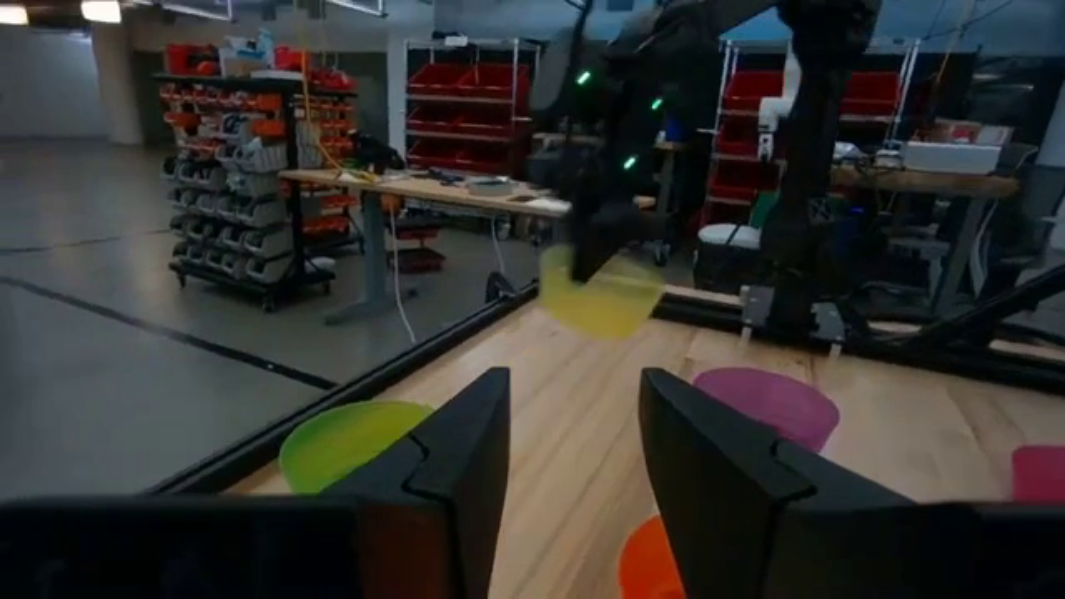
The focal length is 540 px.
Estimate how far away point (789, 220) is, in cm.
66.5
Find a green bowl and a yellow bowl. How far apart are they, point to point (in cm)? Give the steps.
Green bowl: at (353, 431), depth ≈ 41.2 cm
Yellow bowl: at (604, 306), depth ≈ 55.6 cm
Gap across the image ≈ 23.1 cm
Depth gap = 55.6 - 41.2 = 14.4 cm
Total distance = √(gap across the image² + depth gap²) = √(23.1² + 14.4²) = 27.2 cm
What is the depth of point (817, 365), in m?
0.65
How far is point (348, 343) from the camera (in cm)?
274.2
